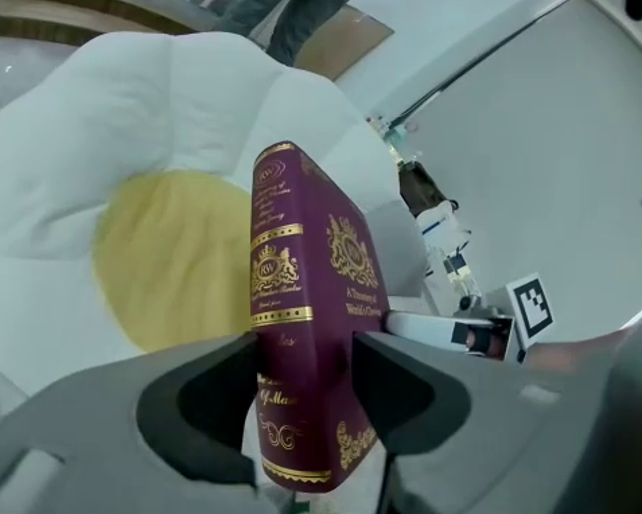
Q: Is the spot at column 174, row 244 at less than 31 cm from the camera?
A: yep
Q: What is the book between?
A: The book is between the two black-tipped jaws of the gripper.
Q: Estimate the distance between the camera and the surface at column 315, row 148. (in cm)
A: 45.8
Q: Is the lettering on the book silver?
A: No, it's gold.
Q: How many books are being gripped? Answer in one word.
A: One
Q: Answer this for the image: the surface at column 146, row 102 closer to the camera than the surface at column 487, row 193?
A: yep
